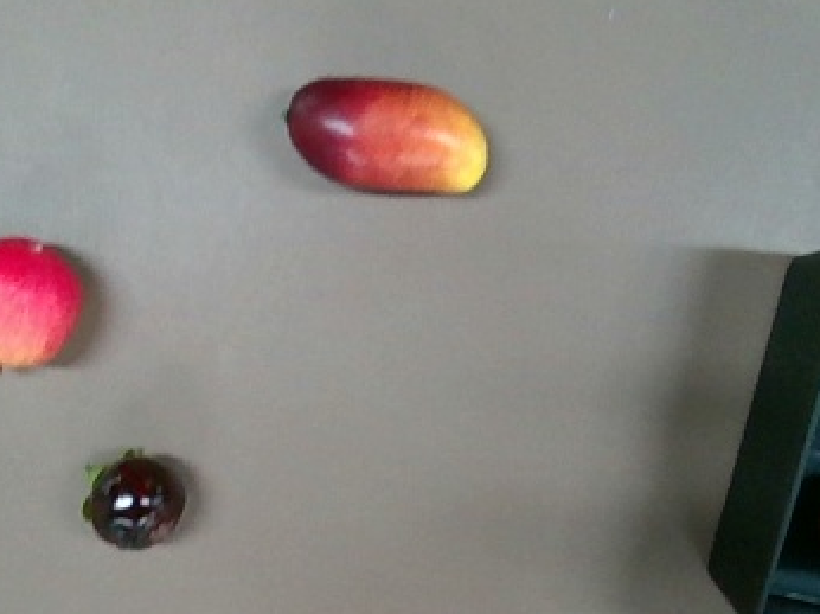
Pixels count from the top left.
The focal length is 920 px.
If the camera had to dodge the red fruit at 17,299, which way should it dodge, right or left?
right
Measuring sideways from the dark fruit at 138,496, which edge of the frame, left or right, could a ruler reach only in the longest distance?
right
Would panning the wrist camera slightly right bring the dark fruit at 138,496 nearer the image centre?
no
